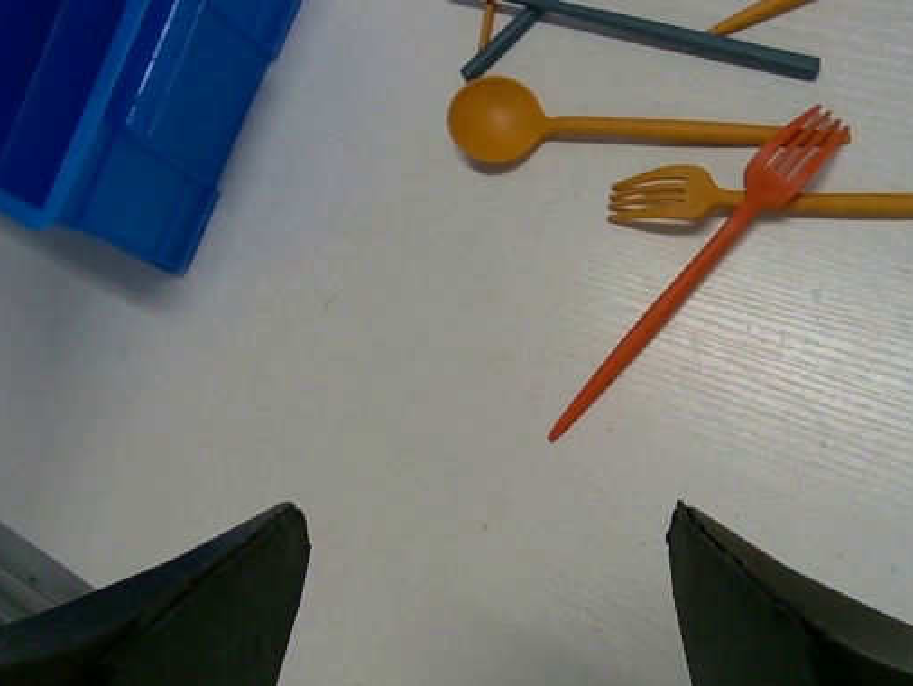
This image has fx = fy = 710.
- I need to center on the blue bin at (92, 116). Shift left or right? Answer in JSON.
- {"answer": "left"}
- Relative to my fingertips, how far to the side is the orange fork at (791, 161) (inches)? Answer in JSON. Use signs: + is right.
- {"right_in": 4.6}
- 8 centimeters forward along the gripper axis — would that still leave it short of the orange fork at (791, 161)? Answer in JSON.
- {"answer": true}
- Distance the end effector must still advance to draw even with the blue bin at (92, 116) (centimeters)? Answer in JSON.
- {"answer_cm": 23.6}
